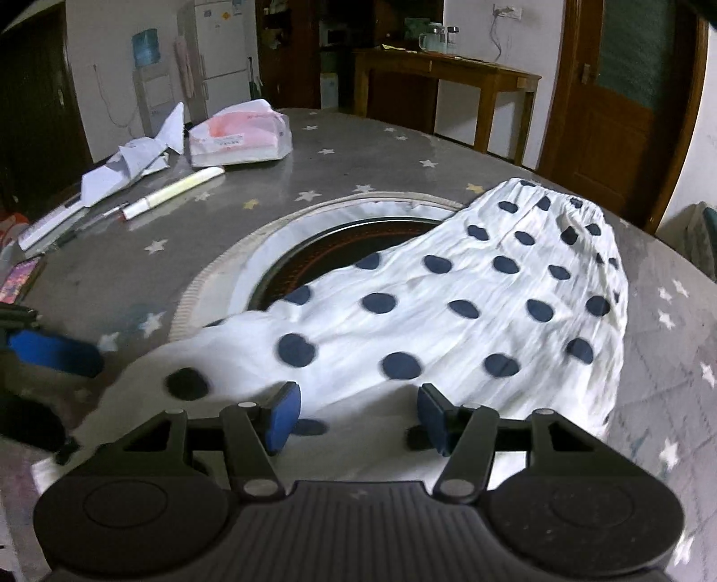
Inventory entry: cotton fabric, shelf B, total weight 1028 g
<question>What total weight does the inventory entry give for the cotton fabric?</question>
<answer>The entry gives a total weight of 1028 g.</answer>
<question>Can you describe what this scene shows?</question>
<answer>A black gripper with blue tips is over a white cloth with dark spots, spread across a table covered in a grey star pattern. A soft pack, a marker and some crumpled paper lie on the table as well. Behind it are a fridge, a wooden table and wooden doors.</answer>
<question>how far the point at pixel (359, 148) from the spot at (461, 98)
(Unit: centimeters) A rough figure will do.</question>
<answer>190</answer>
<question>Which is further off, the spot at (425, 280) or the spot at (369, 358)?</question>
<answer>spot at (425, 280)</answer>
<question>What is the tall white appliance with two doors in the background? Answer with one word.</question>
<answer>Fridge</answer>
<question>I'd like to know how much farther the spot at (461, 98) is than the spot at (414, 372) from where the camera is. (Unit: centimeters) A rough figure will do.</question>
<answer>160</answer>
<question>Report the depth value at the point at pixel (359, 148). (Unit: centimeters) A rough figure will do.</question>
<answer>42</answer>
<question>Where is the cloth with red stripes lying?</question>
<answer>The cloth has dark spots, not red stripes; it's on the table.</answer>
